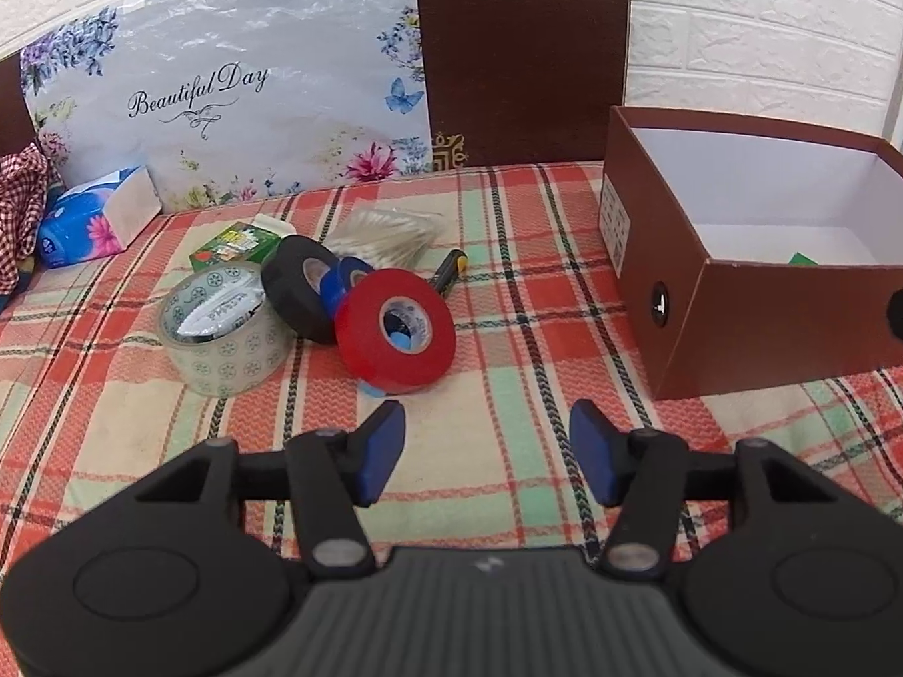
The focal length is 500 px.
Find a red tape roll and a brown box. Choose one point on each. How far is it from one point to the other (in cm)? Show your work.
Red tape roll: at (374, 361), depth: about 26.4 cm
Brown box: at (711, 201), depth: about 38.7 cm
Offset across the image: about 27.7 cm
Depth offset = 38.7 - 26.4 = 12.3 cm
Distance = sqrt(offset across the image^2 + depth offset^2) = sqrt(27.7^2 + 12.3^2) = 30.3 cm
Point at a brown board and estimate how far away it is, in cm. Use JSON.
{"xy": [522, 20], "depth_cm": 42.6}
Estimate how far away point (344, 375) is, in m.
0.30
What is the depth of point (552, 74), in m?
0.46
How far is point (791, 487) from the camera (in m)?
0.08
